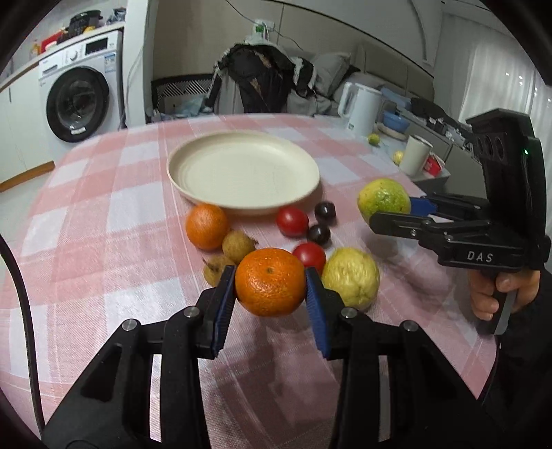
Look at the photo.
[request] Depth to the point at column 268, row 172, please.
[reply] 29.7 centimetres
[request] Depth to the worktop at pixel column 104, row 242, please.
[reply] 17.1 centimetres
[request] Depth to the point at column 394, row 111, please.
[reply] 143.1 centimetres
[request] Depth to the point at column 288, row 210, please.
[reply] 20.8 centimetres
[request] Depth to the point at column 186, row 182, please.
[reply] 25.3 centimetres
